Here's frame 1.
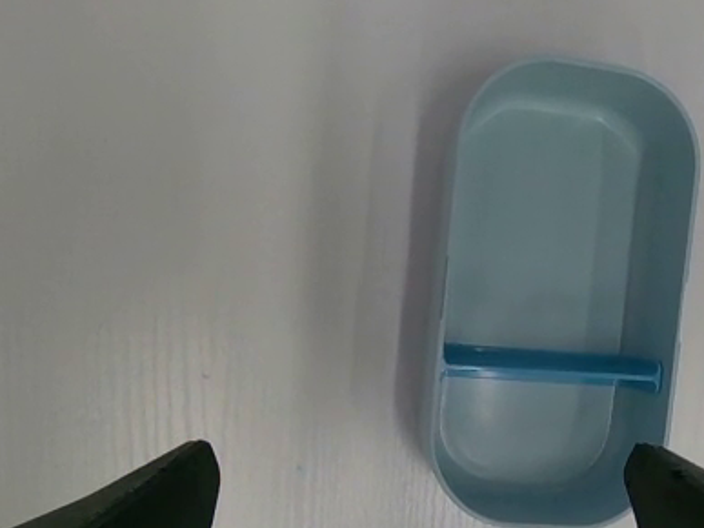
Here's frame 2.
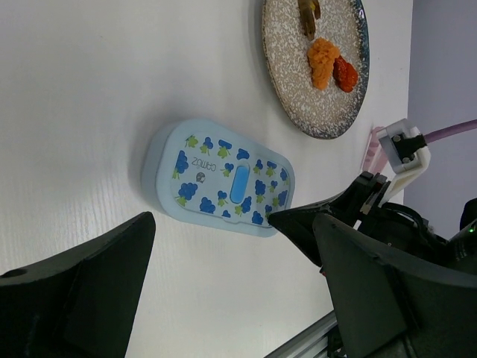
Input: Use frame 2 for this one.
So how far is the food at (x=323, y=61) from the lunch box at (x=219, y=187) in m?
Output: The food at (x=323, y=61) and the lunch box at (x=219, y=187) are 0.254 m apart.
